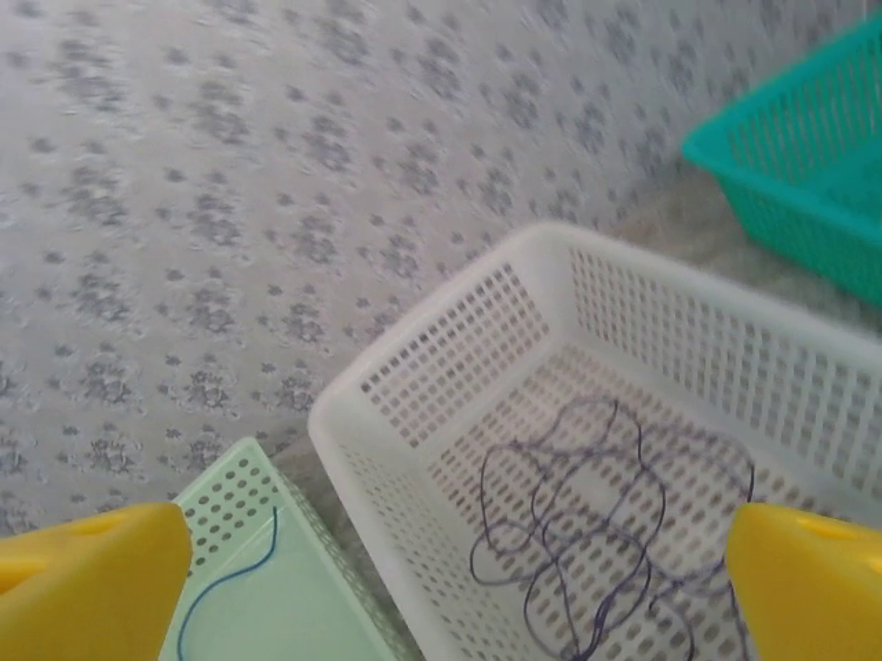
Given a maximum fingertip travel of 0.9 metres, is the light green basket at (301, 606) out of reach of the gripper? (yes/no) no
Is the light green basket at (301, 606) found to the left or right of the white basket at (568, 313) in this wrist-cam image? left
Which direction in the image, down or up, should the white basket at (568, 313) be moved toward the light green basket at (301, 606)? down
